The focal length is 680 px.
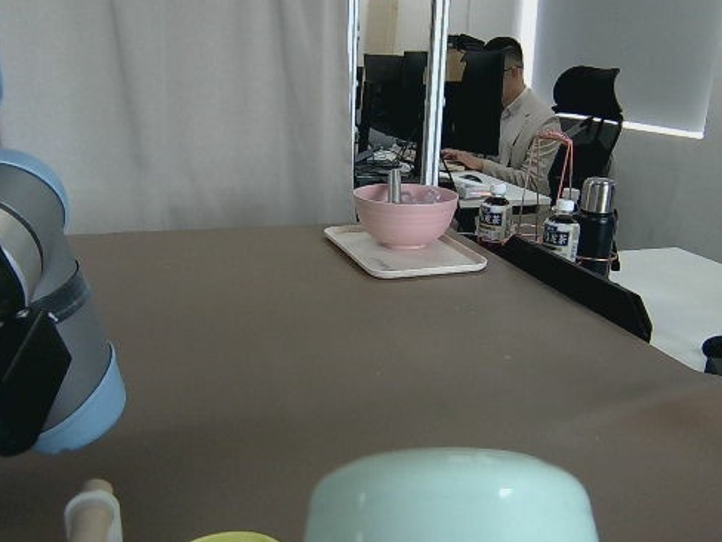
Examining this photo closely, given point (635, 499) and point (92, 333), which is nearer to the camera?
point (92, 333)

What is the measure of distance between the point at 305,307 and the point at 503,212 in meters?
0.507

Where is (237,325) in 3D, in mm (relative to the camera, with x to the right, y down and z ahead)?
(-162, 71, 905)

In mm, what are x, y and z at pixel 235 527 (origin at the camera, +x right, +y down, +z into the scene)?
(-94, 194, 522)

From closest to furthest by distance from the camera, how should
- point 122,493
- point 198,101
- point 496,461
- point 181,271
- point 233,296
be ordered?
1. point 496,461
2. point 122,493
3. point 233,296
4. point 181,271
5. point 198,101

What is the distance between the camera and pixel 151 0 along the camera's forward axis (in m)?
1.752

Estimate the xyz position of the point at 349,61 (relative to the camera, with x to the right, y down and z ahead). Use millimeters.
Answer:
(-31, -598, 1951)

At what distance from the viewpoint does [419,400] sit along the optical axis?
0.718 meters

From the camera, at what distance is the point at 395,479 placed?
0.393 ft

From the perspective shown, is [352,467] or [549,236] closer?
[352,467]

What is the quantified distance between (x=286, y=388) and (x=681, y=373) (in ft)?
1.503

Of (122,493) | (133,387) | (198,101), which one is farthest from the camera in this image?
(198,101)

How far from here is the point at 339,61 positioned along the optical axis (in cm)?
193.9

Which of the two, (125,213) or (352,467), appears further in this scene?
(125,213)

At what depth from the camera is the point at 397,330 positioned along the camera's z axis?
0.896m

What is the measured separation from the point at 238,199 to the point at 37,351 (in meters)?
1.657

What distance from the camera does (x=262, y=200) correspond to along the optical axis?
1983 mm

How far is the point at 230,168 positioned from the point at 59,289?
153.3 centimetres

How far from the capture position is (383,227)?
122.3cm

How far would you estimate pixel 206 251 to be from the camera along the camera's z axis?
4.015ft

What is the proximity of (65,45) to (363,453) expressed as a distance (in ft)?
4.986

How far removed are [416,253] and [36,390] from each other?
0.922 meters

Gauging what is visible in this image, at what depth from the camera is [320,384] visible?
2.459 feet
